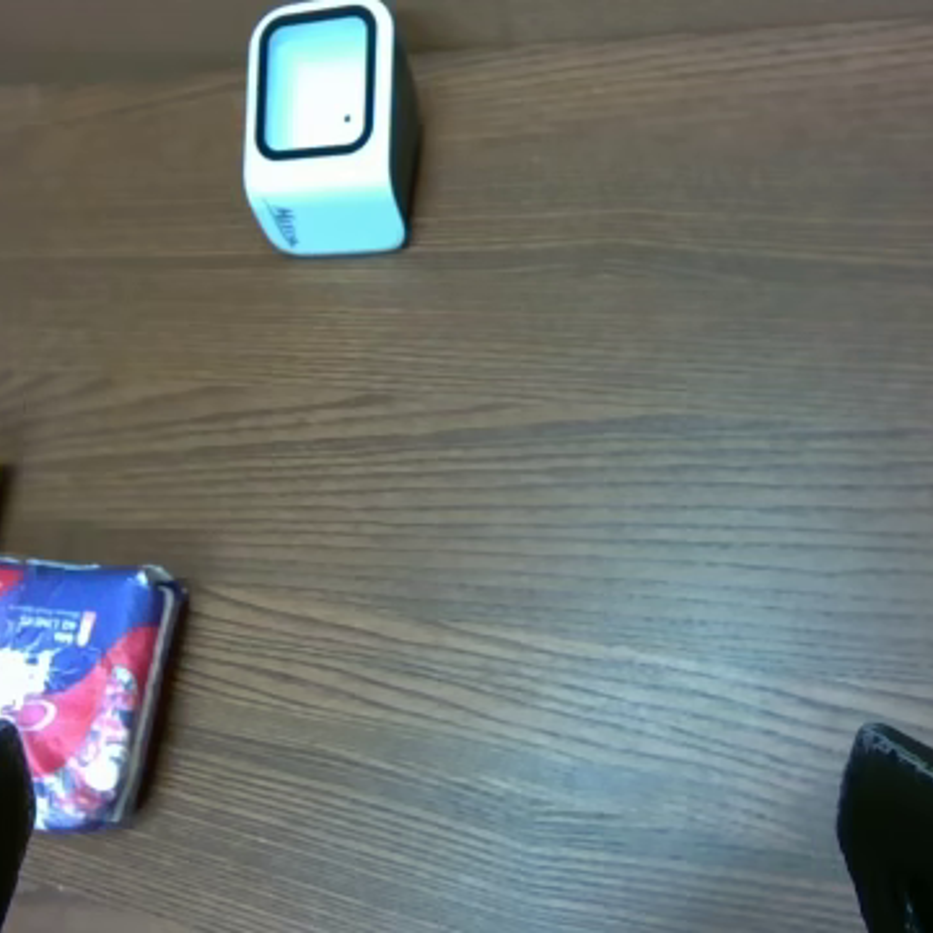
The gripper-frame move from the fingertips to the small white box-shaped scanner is 59 millimeters left, 39 millimeters up and 425 millimeters forward.
